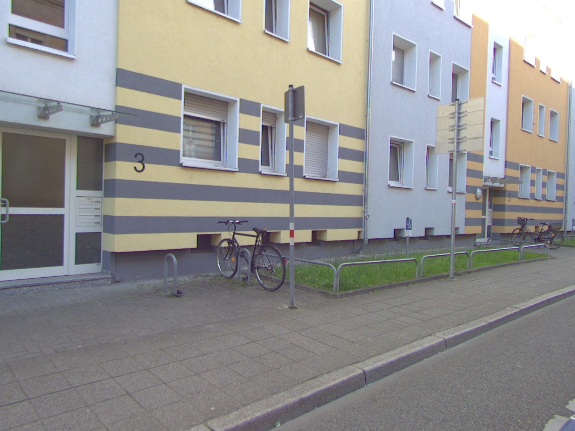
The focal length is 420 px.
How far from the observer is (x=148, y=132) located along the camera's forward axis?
6.65 meters

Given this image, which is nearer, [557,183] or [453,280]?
[453,280]

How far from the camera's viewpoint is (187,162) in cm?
754

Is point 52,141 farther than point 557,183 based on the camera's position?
No

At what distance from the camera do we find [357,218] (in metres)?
11.0

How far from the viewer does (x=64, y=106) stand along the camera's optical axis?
571 cm

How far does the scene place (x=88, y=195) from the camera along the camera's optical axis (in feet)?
21.0

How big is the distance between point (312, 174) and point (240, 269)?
3.82 meters

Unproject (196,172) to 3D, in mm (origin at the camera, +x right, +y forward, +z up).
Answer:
(-1646, 7382, 746)

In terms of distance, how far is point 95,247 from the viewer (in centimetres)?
653

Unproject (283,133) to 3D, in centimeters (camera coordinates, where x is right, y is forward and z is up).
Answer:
(-11, 906, 170)

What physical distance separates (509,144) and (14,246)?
1752 centimetres

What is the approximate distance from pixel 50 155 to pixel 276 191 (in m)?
4.46

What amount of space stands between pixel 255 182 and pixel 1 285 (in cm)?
474

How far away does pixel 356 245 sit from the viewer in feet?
36.8

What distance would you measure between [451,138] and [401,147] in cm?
413

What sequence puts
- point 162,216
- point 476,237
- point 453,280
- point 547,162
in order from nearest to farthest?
point 162,216, point 453,280, point 476,237, point 547,162

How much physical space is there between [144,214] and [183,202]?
79 centimetres

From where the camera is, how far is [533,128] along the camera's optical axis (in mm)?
19156

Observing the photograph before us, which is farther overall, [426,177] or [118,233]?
[426,177]

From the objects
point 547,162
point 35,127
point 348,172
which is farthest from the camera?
point 547,162

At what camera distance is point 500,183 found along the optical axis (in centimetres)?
1737

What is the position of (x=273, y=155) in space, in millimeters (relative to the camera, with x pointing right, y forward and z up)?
(-327, 9121, 1244)
